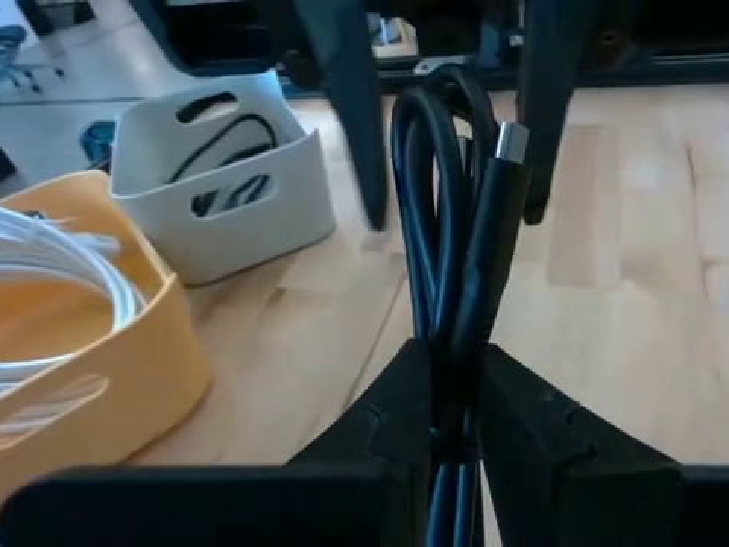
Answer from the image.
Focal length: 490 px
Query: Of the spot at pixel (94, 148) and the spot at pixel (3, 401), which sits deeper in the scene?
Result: the spot at pixel (94, 148)
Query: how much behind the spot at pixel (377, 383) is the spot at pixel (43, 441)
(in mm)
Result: approx. 136 mm
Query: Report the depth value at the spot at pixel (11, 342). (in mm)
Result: approx. 353 mm
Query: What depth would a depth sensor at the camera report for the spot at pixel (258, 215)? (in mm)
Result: approx. 347 mm
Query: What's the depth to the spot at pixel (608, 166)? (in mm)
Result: approx. 371 mm
